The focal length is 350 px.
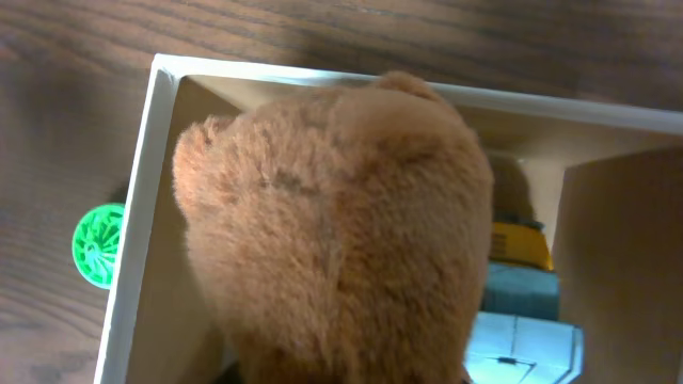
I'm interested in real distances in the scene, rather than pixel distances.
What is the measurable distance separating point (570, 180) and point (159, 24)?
273 millimetres

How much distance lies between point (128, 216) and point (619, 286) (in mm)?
185

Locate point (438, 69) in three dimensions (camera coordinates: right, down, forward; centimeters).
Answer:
(6.0, -7.2, 20.7)

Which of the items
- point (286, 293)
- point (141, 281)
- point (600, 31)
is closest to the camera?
point (286, 293)

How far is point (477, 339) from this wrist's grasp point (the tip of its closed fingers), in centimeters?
6.0

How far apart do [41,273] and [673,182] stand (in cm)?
34.9

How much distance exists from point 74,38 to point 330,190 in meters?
0.280

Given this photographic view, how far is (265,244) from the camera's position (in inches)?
2.48

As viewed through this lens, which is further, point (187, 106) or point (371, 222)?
point (187, 106)

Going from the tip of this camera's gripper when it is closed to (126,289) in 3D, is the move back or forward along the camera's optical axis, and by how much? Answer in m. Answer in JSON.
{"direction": "forward", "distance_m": 0.026}

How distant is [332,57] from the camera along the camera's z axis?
0.710ft

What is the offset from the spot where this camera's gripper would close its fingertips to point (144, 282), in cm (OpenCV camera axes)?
(-7.0, -0.2, 3.0)

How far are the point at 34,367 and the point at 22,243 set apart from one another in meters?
0.086

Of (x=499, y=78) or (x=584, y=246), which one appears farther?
(x=499, y=78)

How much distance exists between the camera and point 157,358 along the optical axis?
14.1 cm

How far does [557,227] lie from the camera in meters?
0.188

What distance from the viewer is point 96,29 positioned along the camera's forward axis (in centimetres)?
24.1

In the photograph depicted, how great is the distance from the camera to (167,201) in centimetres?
12.8

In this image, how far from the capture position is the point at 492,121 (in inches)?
4.95

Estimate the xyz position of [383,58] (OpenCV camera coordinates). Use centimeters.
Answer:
(2.8, -8.1, 21.2)

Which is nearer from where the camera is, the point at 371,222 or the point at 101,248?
the point at 371,222

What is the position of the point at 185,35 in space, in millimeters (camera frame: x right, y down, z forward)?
(-103, -104, 231)

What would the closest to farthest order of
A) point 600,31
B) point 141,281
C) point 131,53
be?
point 141,281 < point 600,31 < point 131,53

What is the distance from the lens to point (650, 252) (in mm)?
121

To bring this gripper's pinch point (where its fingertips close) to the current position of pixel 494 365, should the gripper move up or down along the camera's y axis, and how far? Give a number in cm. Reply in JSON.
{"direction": "down", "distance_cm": 2.9}

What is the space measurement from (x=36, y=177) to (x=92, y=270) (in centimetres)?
9.5

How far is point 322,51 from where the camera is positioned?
217 mm
